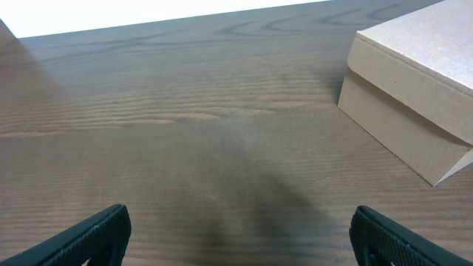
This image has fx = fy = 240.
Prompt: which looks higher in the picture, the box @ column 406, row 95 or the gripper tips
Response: The box @ column 406, row 95 is higher in the picture.

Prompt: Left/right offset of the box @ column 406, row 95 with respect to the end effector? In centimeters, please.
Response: 14.8cm right to line up with the box @ column 406, row 95.

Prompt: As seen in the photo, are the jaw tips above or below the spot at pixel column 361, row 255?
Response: The jaw tips appear above the spot at pixel column 361, row 255 in the photo.

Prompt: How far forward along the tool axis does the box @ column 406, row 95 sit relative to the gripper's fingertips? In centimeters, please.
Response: About 13.2cm.

